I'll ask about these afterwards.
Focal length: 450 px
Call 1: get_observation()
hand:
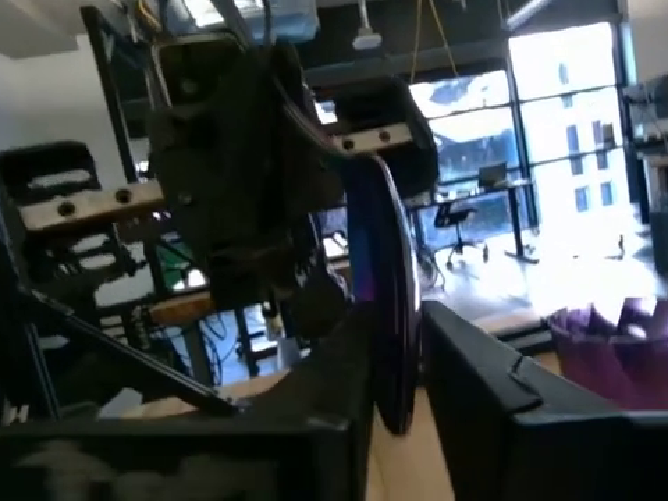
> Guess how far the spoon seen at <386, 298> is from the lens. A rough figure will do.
90 mm
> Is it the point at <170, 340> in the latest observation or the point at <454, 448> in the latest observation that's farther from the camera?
the point at <170, 340> in the latest observation
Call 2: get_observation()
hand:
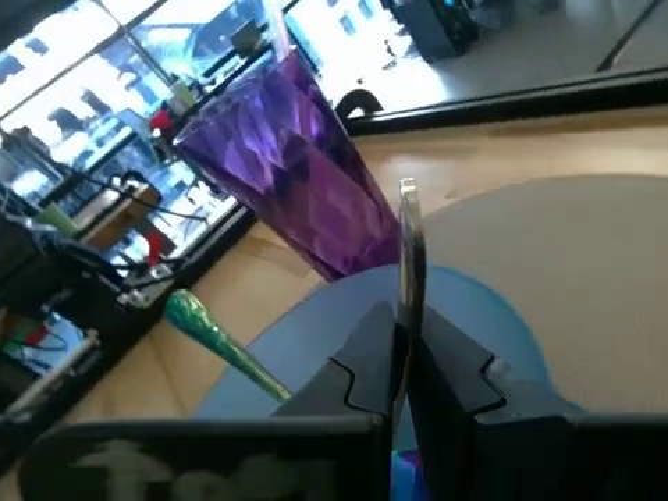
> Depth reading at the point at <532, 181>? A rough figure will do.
297 mm
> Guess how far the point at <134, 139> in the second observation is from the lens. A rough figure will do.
3759 mm
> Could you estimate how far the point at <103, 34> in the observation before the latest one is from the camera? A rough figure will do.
1612 mm
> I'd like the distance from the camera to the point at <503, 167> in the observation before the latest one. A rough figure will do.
4316 mm
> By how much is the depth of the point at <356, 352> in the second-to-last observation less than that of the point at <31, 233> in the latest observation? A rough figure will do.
406 mm
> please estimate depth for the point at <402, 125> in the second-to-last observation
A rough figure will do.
220 mm
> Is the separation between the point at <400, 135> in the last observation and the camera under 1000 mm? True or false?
true
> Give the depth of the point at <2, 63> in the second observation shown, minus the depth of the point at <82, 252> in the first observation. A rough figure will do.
3321 mm
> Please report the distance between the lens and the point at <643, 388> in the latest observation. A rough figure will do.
165 mm
